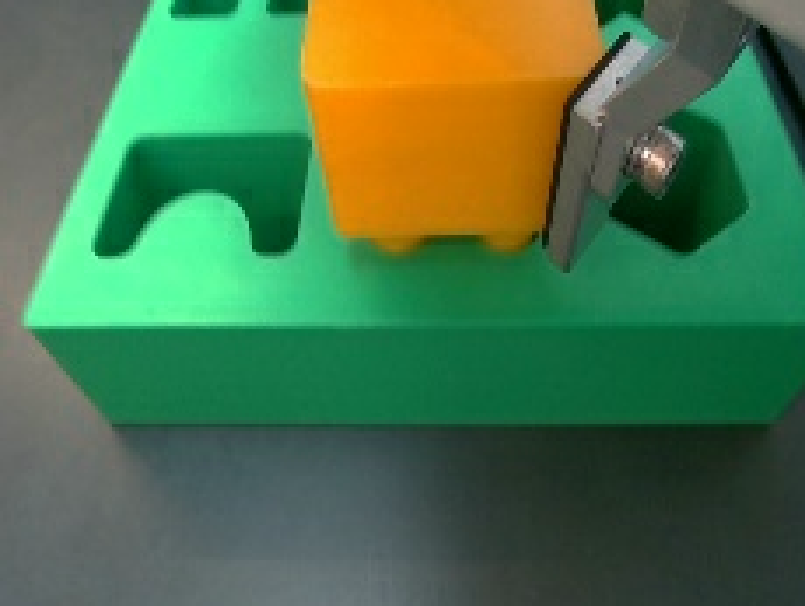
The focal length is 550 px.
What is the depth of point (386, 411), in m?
0.174
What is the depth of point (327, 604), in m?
0.159
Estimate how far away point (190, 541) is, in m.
0.167
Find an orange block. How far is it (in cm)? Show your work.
Position in the image: (446, 40)
Endpoints: (302, 69), (592, 61)
Span in pixels = sqrt((592 - 302)^2 + (69 - 61)^2) = 290 px
Physical span ≈ 6.2 cm
Distance = focal length * physical span / span in pixels = 550 * 6.2 / 290 = 11.8 cm
